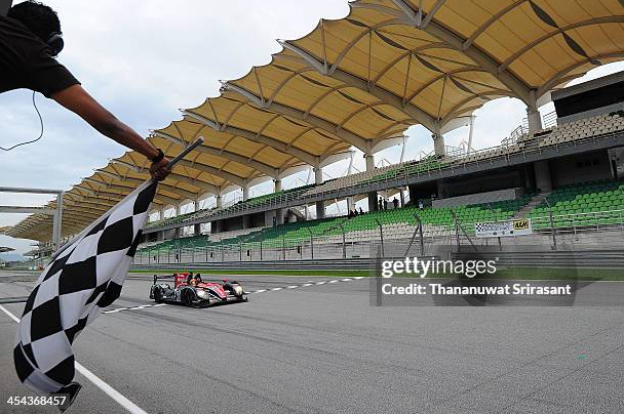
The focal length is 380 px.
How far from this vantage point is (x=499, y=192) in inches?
996

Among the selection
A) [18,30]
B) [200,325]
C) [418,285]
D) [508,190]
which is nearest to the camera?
[18,30]

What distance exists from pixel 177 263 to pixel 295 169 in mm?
17789

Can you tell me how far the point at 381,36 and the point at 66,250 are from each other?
23.7 meters

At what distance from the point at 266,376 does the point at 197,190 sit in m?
59.0

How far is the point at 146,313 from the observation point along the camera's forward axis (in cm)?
828

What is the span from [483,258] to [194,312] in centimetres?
1090

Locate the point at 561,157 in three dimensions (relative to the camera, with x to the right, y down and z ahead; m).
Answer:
(15.53, -3.10, 23.28)

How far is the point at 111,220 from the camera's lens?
69.1 inches

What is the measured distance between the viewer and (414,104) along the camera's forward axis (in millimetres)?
29482

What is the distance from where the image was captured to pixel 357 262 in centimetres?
1870

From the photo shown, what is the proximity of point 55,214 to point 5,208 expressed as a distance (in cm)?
377

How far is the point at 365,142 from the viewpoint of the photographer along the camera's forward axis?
36.3 metres

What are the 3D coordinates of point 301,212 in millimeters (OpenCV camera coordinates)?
(-1379, 711, 47849)

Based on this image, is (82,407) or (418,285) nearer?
(82,407)

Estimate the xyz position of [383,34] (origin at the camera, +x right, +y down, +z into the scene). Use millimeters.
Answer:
(4220, -10242, 22192)

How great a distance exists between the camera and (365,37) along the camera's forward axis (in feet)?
74.1

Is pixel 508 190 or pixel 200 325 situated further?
pixel 508 190

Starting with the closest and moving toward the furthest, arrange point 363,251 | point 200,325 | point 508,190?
point 200,325, point 363,251, point 508,190

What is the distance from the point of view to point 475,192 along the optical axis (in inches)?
1099

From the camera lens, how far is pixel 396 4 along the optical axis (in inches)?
728

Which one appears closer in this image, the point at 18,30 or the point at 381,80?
the point at 18,30

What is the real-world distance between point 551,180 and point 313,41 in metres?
17.8
